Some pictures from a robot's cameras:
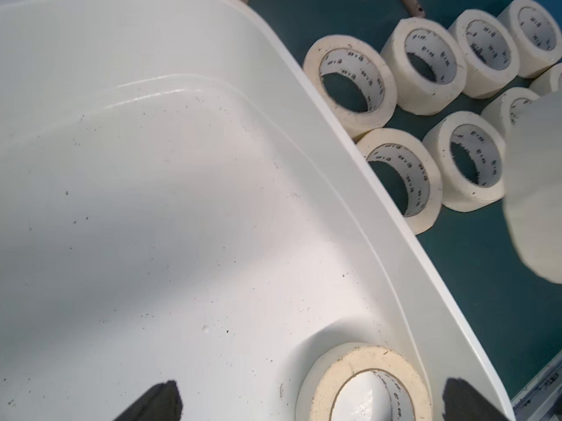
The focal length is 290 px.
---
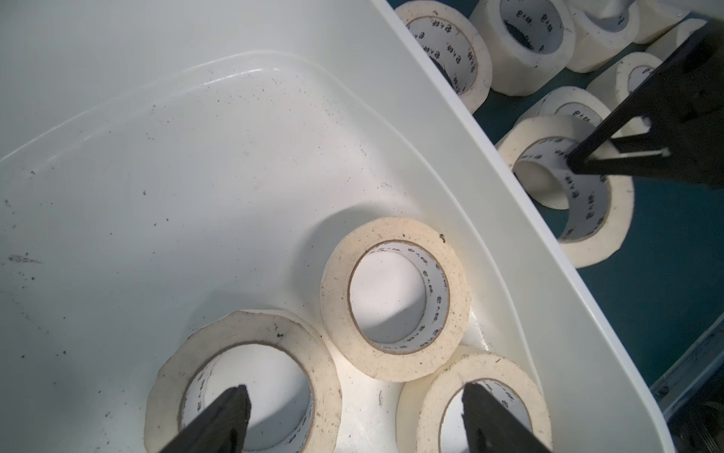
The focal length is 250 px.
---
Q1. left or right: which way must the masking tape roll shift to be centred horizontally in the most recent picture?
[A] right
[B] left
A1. B

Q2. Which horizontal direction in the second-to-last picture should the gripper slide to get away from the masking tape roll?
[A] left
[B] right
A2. A

